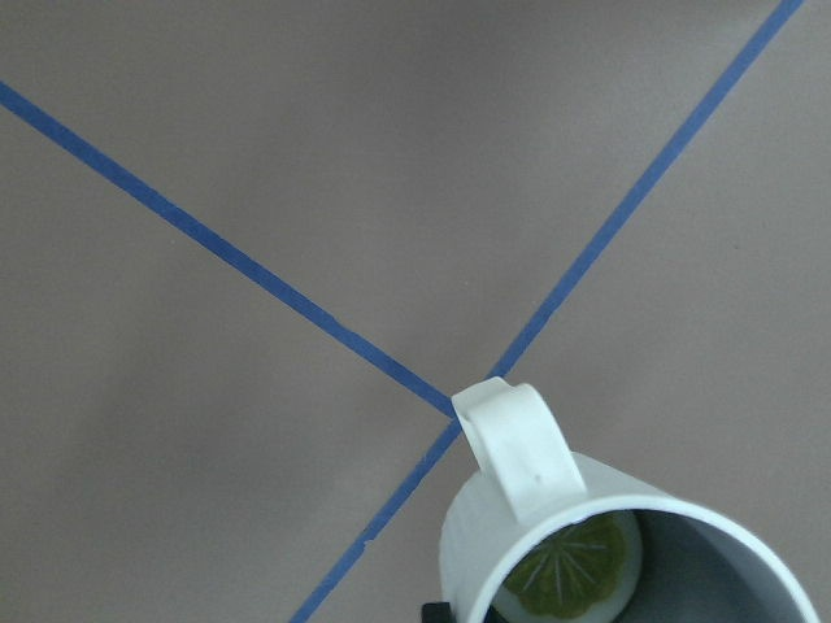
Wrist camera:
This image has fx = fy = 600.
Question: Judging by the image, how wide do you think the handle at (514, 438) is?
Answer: I'd put it at 0.023 metres.

